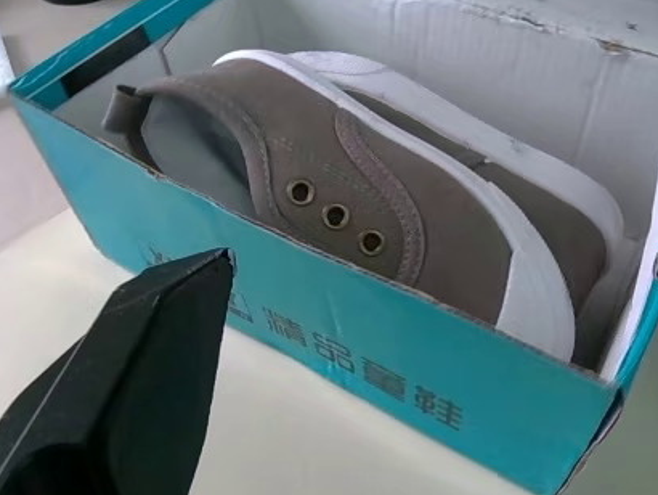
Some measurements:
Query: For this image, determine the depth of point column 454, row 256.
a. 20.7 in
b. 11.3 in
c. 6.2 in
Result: c
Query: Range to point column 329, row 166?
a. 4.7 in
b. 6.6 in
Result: b
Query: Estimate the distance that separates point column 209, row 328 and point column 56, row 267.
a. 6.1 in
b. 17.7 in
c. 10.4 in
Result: a
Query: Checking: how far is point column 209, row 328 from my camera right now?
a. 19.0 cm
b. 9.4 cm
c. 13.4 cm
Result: b
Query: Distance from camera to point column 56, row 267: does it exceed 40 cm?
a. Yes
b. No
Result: b
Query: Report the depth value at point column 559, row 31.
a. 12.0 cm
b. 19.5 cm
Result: b
